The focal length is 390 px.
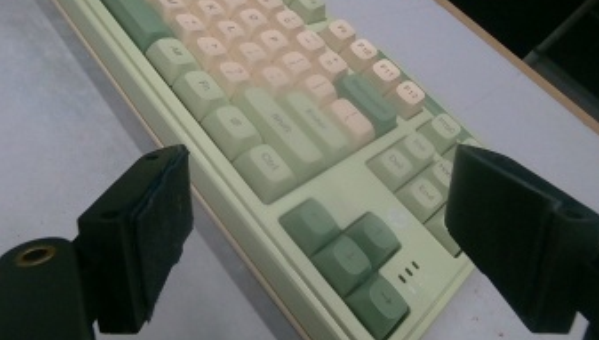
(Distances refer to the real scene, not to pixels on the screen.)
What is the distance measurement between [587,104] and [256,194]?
5.539 feet

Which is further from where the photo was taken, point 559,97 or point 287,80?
point 559,97

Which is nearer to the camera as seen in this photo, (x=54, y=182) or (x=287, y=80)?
(x=54, y=182)

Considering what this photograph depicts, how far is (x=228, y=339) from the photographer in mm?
138

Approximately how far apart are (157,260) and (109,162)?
0.100 meters

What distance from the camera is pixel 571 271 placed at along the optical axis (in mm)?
70

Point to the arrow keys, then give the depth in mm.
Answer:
[349, 257], 144 mm

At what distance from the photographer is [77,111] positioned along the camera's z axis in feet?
0.552

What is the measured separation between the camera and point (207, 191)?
0.157 metres

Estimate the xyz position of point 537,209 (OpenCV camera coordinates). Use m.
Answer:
(0.045, 0.007, 0.074)

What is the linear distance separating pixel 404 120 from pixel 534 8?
1.602 meters

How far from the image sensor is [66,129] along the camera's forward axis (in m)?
0.161

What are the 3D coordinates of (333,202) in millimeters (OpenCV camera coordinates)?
(14, 13, 165)

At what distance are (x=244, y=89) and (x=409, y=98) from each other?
92 mm

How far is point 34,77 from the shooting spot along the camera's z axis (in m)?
0.170

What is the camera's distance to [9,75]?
0.165 metres

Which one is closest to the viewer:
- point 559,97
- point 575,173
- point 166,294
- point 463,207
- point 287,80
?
point 463,207

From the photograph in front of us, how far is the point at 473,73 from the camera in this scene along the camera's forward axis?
0.361m
